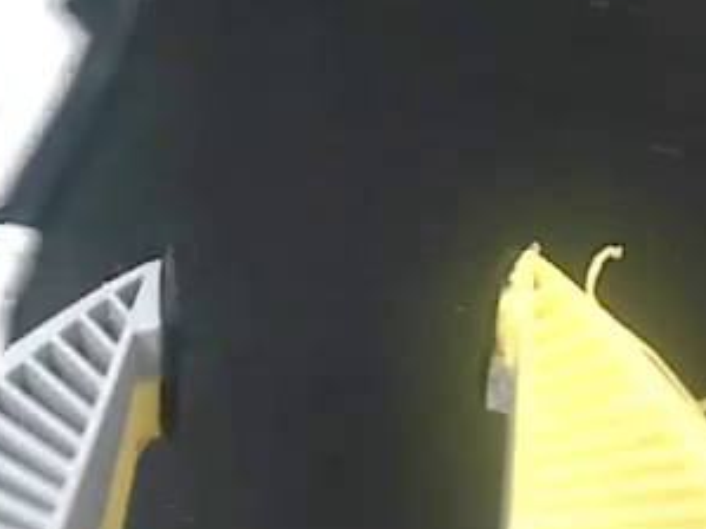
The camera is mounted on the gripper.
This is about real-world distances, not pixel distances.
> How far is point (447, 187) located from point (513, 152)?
2.0 centimeters
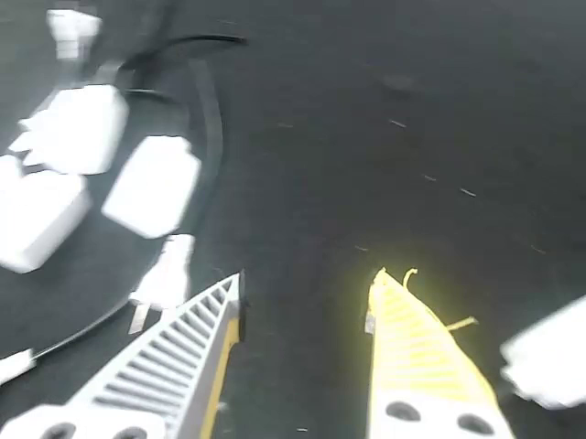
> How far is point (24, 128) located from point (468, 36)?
32.0 centimeters
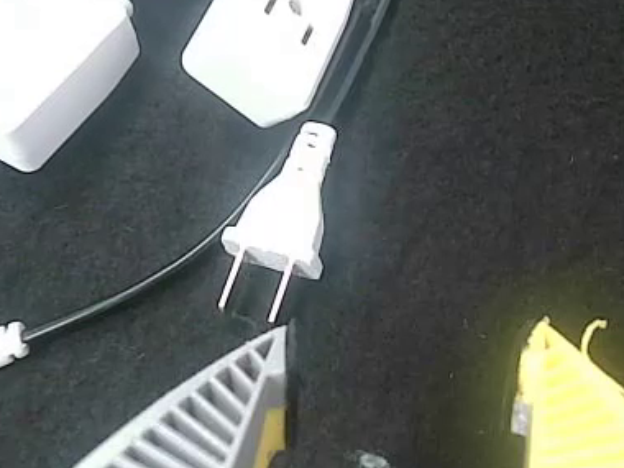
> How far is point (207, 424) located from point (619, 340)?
11.3 centimeters
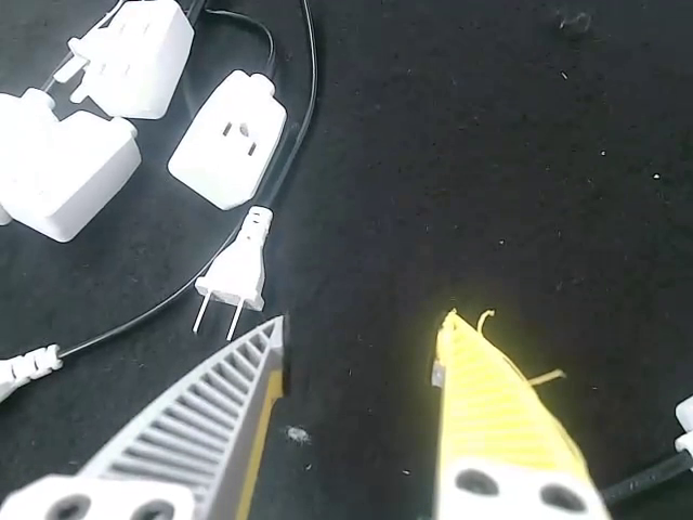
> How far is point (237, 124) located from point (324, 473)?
12.8 centimeters
